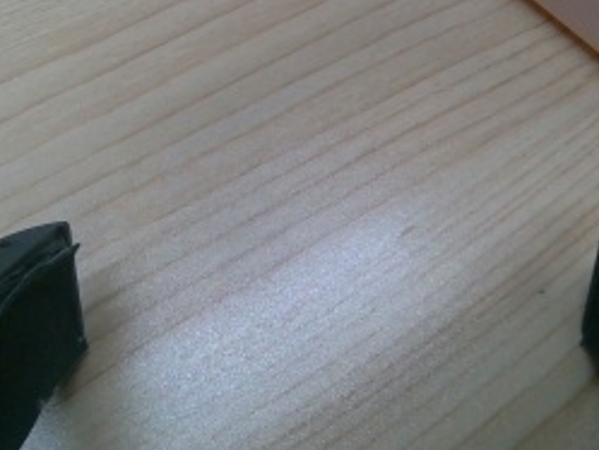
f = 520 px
Comparing the surface at (13,275) and the surface at (530,210), the smaller distance from the camera belongs to the surface at (13,275).
Looking through the camera, the surface at (318,347) is about 0.102 metres away.
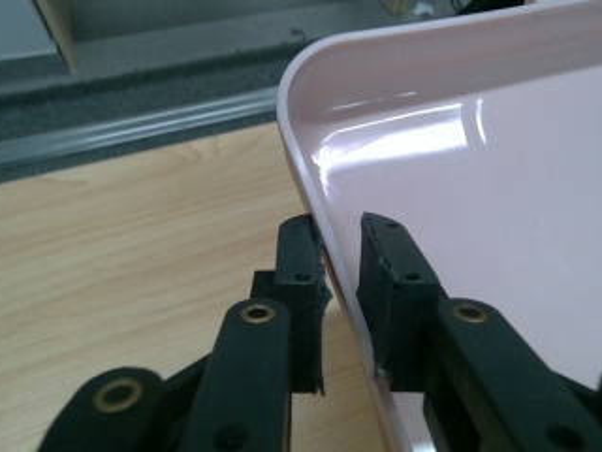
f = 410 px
Comparing the surface at (397,213) and the surface at (113,289), the smaller distance from the camera belongs to the surface at (397,213).
Looking through the camera, the surface at (518,144) is about 0.175 metres away.
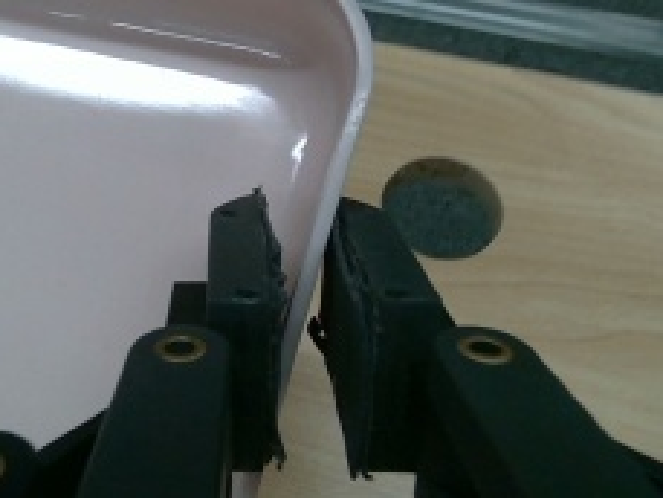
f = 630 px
Comparing the surface at (374,221) and the surface at (70,412), the smaller distance from the camera belongs to the surface at (374,221).
Looking through the camera, the surface at (221,128) is about 0.148 metres away.
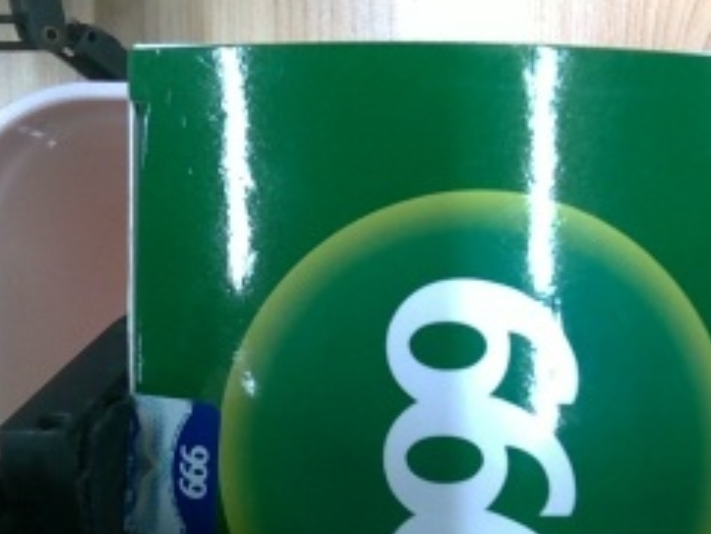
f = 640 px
Looking through the camera, the surface at (343,184) is about 0.071 metres away.
